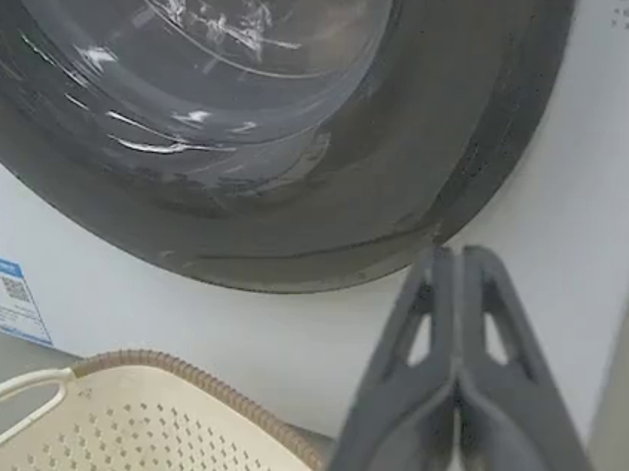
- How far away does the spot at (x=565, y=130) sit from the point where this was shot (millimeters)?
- 394 mm
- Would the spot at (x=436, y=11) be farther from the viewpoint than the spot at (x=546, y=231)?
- no
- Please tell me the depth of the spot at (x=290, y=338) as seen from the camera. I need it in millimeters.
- 615 mm
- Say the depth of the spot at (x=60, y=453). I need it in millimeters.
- 620 mm
